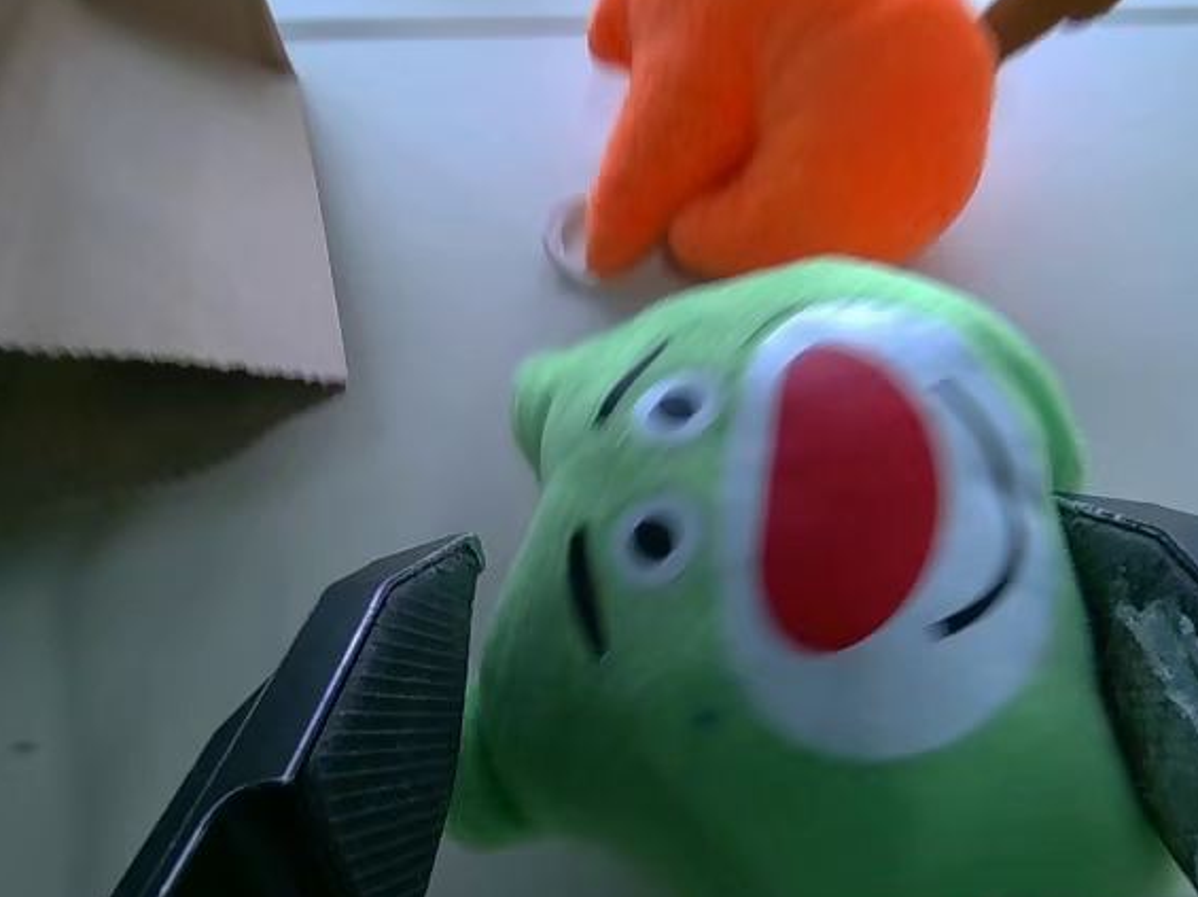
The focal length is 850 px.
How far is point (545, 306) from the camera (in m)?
0.173
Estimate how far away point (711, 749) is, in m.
0.083
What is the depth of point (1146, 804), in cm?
7.9
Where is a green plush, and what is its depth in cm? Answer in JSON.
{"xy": [819, 588], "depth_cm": 8.4}
